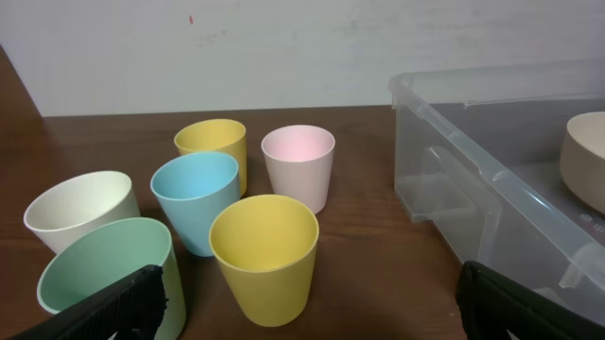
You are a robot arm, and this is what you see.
Input: How close are the fingertips to the green cup at (129,245), distance-wise in millimetres?
Output: 193 mm
Input: How far across, left or right, is the yellow cup at (266,228) from the jaws in millimetres?
Output: left by 31 mm
Input: How should I move, left or right, to get my gripper in line with the container at (484,117)?
Output: right
